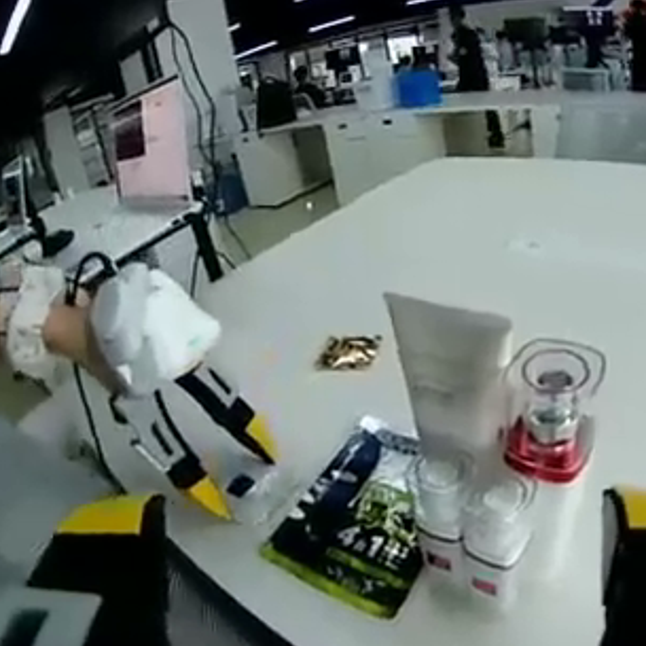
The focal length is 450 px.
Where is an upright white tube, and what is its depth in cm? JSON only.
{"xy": [452, 369], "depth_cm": 18.8}
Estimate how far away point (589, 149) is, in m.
1.127
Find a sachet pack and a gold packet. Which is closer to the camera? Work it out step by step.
Sachet pack: pixel (356, 524), depth ~ 28.9 cm
Gold packet: pixel (346, 352), depth ~ 49.2 cm
Comparison: 28.9 < 49.2
Answer: sachet pack
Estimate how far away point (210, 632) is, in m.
0.229
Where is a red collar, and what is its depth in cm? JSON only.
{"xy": [553, 407], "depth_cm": 16.4}
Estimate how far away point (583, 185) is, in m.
0.871
